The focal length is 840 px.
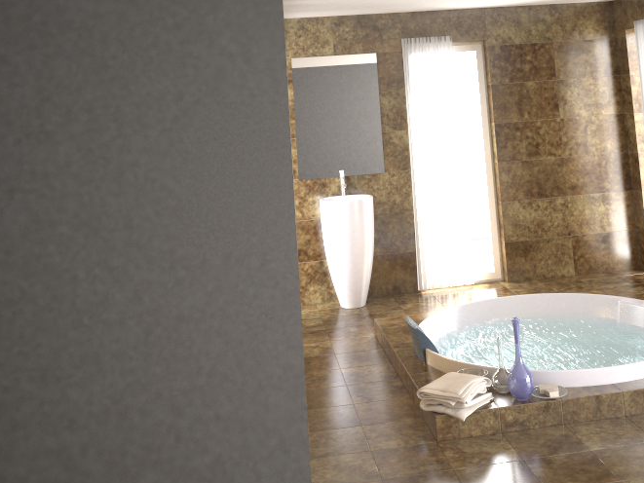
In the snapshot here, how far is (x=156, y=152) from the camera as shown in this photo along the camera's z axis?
3660 mm

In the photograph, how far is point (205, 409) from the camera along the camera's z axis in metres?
3.84

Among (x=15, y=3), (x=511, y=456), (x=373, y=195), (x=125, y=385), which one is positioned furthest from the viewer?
(x=373, y=195)

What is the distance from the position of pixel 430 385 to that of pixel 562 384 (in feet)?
2.37

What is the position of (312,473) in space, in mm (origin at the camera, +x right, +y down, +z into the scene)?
(-36, 1043, 4398)

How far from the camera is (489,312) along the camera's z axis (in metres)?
6.42

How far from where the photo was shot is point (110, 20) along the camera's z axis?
356cm

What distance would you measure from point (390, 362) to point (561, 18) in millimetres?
3696

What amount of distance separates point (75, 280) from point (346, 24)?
439cm

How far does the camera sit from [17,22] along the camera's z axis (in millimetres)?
3523

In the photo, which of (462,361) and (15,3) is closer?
(15,3)

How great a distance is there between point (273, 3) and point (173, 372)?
1.60 meters

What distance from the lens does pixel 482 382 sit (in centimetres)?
470

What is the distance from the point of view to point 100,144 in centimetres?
363

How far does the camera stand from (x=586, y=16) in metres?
7.59

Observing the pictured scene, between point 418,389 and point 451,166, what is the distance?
3075mm

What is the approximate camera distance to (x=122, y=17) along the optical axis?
11.7 ft

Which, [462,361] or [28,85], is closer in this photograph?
[28,85]

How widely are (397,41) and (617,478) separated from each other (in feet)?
14.6

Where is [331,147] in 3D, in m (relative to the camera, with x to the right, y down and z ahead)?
(0.08, -0.82, 7.54)

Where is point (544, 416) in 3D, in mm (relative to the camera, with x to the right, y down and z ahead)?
(1142, 863, 4652)

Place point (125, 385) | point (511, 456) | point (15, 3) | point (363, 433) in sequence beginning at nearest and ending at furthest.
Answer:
point (15, 3)
point (125, 385)
point (511, 456)
point (363, 433)

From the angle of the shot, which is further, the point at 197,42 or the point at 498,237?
the point at 498,237
